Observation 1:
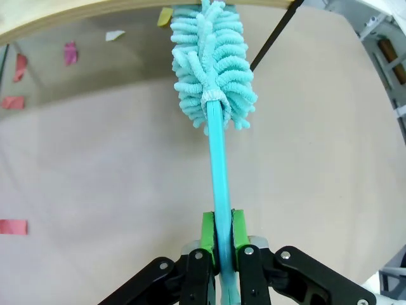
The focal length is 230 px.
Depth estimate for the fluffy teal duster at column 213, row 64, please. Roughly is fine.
I'd say 0.14 m.
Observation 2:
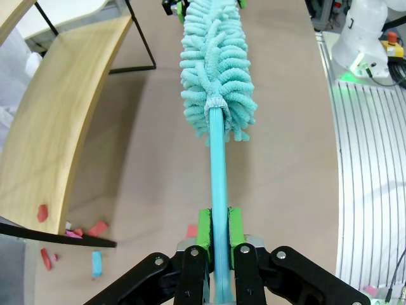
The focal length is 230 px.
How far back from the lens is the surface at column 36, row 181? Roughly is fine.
I'd say 0.26 m.
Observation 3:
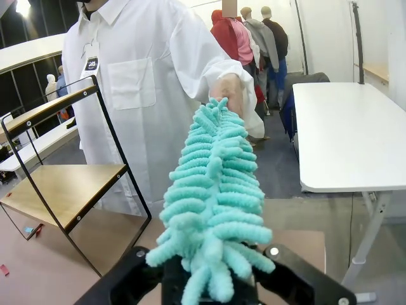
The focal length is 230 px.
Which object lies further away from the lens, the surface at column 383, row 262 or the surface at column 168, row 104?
The surface at column 383, row 262 is further away.
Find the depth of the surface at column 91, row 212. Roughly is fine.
Roughly 0.62 m.
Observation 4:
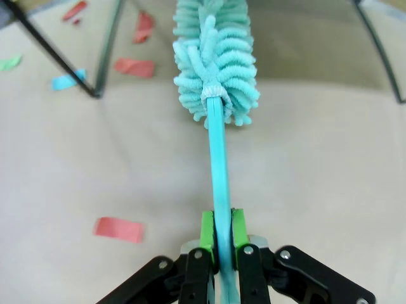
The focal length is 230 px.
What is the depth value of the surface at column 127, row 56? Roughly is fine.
The surface at column 127, row 56 sits about 0.25 m away.
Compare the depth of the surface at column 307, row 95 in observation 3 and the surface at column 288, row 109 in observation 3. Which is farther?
Farther: the surface at column 288, row 109 in observation 3
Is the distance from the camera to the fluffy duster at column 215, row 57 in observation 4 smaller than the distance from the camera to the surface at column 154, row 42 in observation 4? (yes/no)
Yes
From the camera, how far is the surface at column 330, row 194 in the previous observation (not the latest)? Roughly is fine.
I'd estimate 1.55 m.
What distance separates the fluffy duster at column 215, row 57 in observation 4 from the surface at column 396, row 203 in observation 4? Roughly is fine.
That's roughly 0.27 m.
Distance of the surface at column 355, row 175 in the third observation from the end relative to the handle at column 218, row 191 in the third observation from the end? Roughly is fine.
Somewhere around 0.52 m.
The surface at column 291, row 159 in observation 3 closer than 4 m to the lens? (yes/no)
Yes
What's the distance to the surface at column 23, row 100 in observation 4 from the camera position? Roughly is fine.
Roughly 0.24 m from the viewpoint.
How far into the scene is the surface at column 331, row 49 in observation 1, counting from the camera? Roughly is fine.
About 0.42 m from the camera.
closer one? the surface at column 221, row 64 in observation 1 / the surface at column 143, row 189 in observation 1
The surface at column 221, row 64 in observation 1 is closer.
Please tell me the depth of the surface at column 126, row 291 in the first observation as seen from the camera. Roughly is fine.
Roughly 0.08 m.
